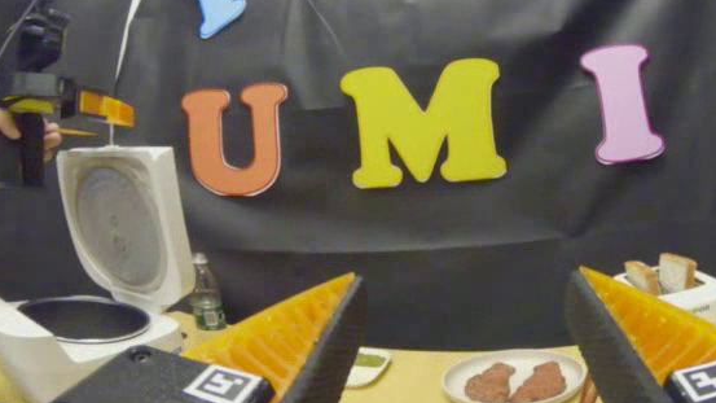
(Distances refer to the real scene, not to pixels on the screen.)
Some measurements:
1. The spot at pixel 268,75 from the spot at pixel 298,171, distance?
273 mm
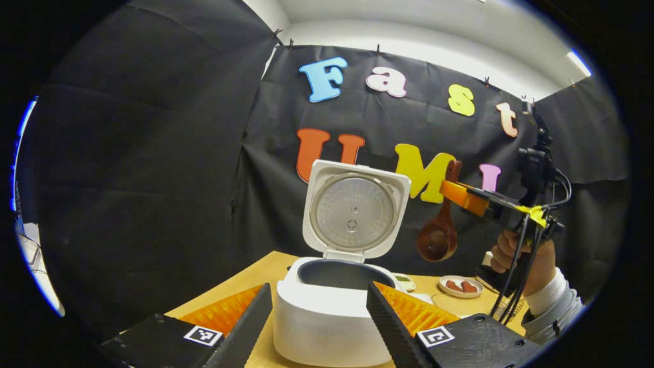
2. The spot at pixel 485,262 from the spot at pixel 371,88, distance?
1065 mm
